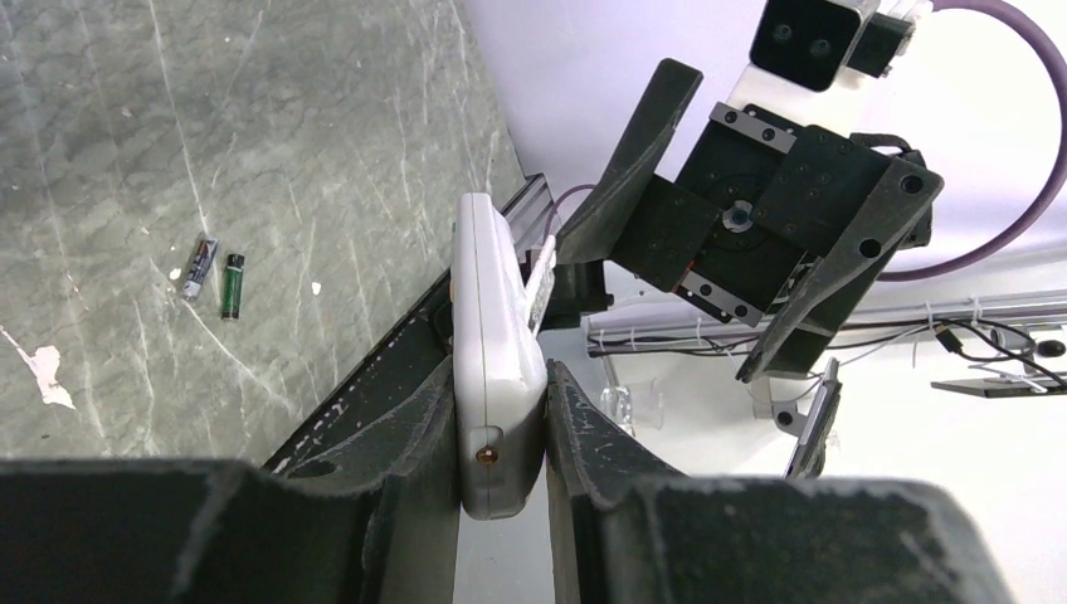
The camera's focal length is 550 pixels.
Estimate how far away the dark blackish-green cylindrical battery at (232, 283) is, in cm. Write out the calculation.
Real span: about 4.3 cm
Opposite edges: (229, 320), (235, 255)
Span in pixels = sqrt((235 - 229)^2 + (320 - 255)^2) = 65 px
Depth = focal length * real span / span in pixels = 550 * 4.3 / 65 = 36.4 cm
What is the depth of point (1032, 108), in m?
0.631
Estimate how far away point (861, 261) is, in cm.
21.2
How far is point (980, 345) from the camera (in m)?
0.709
